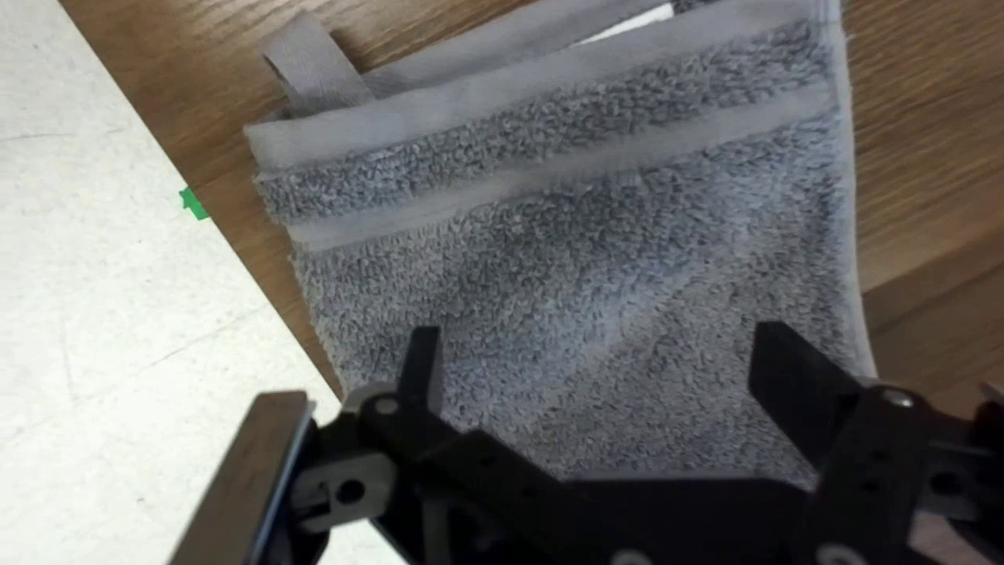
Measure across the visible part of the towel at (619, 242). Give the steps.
True span ≈ 18.8 cm
Endpoints: (294, 242), (854, 242)
Span in the image = 854 - 294 = 560 px
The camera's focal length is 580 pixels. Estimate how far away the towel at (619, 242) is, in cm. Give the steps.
Distance from the camera = focal length × true span / span in the image = 580 × 18.8 / 560 = 19.5 cm
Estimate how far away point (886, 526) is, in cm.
7.5
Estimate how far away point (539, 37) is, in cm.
17.7
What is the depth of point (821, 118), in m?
0.18
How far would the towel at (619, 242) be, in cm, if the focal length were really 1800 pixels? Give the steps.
Distance from the camera = focal length × true span / span in the image = 1800 × 18.8 / 560 = 60.4 cm
